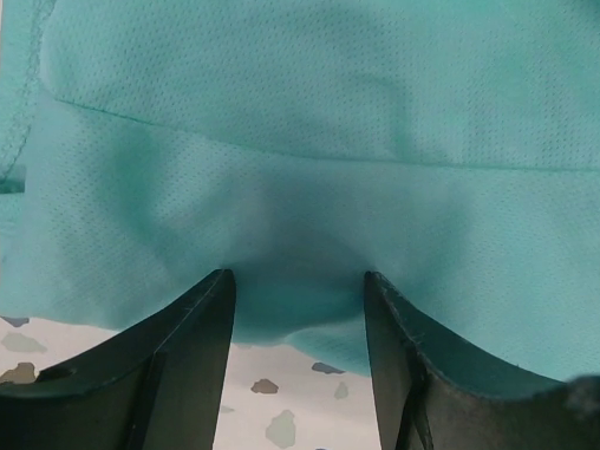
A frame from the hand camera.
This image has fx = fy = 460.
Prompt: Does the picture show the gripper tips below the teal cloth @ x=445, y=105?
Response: Yes.

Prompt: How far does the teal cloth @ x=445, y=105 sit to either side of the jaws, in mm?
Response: From here, 41 mm right.

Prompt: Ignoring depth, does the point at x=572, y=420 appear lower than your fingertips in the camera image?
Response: Yes.

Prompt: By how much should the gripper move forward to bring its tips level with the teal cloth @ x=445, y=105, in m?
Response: 0.020 m more.

